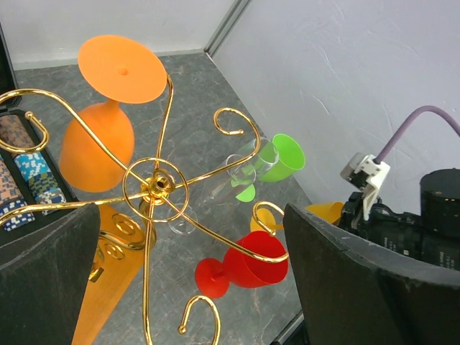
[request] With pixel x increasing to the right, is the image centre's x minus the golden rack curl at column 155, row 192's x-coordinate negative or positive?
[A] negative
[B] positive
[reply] B
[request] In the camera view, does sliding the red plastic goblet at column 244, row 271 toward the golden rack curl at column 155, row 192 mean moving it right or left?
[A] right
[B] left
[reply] B
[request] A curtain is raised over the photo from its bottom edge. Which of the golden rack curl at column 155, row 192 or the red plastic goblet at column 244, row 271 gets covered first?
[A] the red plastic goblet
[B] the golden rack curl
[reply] A
